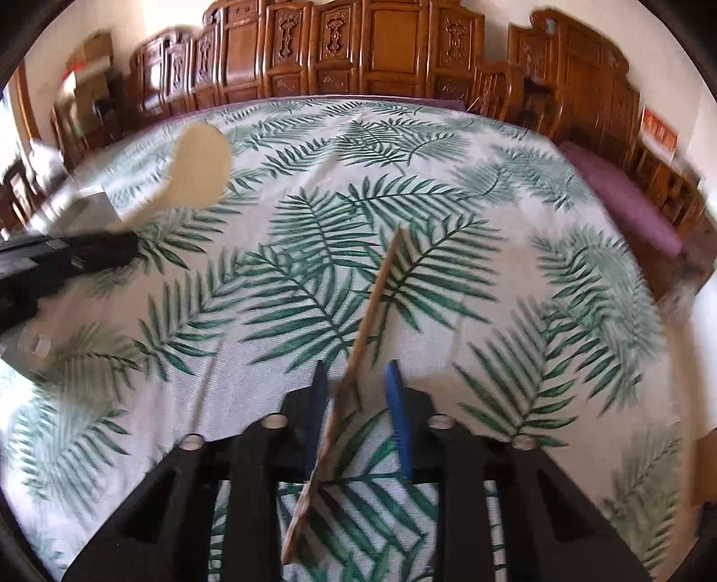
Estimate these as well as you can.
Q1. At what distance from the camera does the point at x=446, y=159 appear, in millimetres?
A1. 264 millimetres

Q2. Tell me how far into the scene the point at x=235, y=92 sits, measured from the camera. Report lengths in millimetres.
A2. 932 millimetres

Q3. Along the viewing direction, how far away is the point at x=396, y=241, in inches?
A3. 7.1 inches

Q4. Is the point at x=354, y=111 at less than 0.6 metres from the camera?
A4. yes

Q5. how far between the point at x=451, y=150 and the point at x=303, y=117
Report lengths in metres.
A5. 0.243 metres

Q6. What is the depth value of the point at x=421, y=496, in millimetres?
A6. 94 millimetres

